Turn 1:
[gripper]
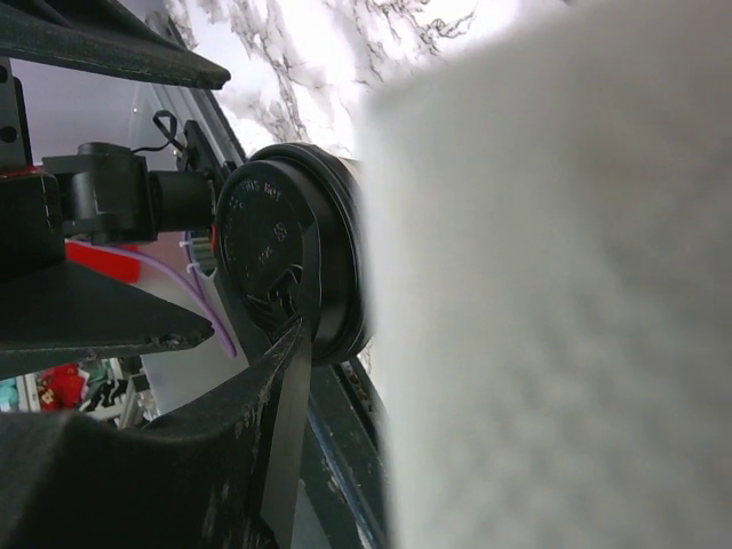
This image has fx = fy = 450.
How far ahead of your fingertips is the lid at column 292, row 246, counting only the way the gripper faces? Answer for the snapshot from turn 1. 1.2 inches.
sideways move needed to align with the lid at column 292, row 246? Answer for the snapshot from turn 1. 0.8 inches to the left.
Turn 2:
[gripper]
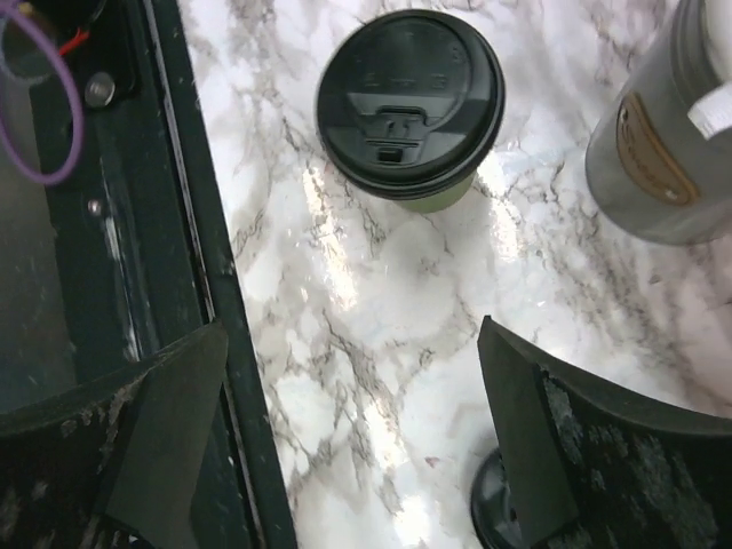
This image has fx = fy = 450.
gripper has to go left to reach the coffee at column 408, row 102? Nope.
